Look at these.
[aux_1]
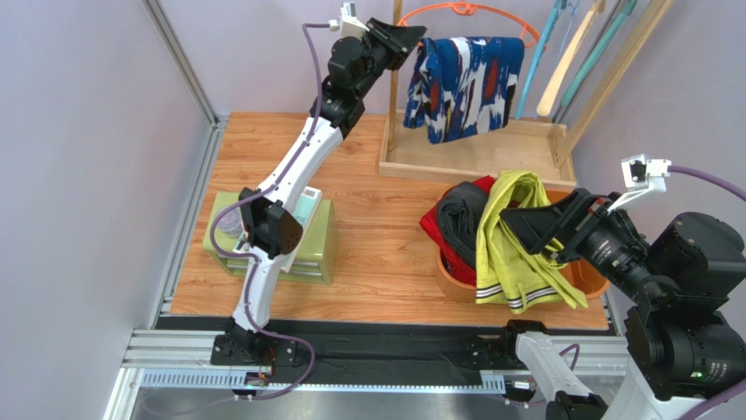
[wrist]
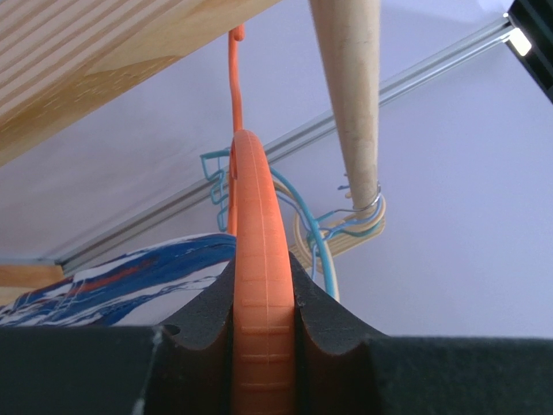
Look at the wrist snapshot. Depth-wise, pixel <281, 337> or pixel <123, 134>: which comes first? That would be pixel <281, 337>.
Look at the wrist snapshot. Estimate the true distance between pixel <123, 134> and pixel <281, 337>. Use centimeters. Approximately 44.4cm.
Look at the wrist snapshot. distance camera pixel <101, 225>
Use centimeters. Pixel <101, 225> sits about 68.9cm away.
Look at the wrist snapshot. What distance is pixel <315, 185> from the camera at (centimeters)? Roughly 70.0cm.
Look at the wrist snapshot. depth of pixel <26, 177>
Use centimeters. The depth is 44.9cm.
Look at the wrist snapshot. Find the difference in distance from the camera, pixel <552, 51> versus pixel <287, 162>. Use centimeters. Close to 132.3cm.
